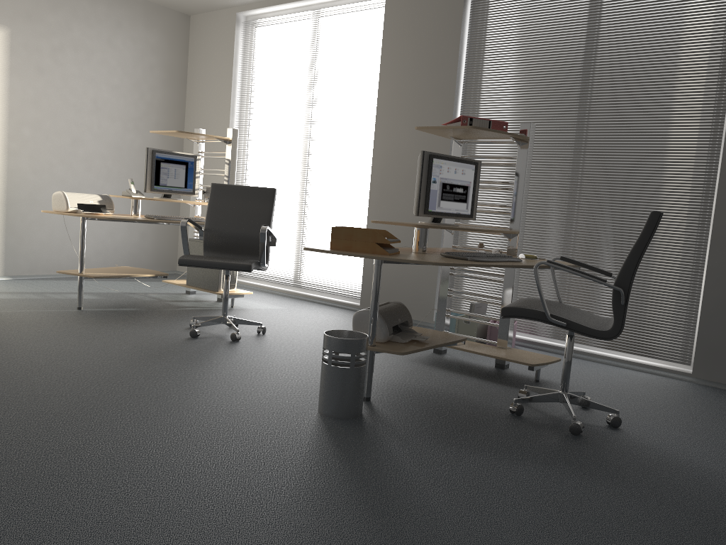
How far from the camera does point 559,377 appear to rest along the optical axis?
3.97m

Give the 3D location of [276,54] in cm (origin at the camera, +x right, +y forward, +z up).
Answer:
(-90, 654, 227)

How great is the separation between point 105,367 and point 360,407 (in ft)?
4.70

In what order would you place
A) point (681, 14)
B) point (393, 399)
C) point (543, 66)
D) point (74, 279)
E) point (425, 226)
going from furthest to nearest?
1. point (74, 279)
2. point (543, 66)
3. point (681, 14)
4. point (425, 226)
5. point (393, 399)

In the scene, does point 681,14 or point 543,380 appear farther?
point 681,14

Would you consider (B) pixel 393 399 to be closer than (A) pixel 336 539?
No

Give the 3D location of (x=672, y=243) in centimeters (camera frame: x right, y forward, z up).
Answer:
(210, 426, 19)

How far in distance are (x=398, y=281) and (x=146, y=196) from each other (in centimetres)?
329

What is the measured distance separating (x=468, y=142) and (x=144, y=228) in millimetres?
4343

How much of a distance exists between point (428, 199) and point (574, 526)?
6.82ft

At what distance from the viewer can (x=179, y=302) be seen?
18.1 feet

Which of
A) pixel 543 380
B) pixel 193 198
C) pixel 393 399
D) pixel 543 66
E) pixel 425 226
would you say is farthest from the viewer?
pixel 193 198

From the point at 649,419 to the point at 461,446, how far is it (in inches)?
47.7

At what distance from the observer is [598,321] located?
10.2 feet

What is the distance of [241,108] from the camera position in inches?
274

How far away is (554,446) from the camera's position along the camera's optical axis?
2.72m

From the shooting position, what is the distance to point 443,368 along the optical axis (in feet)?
12.9

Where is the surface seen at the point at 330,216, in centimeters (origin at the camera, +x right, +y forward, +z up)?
(-32, 628, 56)

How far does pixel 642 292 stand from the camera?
4388 mm

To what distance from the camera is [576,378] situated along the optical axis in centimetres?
397

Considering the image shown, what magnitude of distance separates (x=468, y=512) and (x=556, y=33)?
3861 millimetres

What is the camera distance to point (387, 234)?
3303 mm
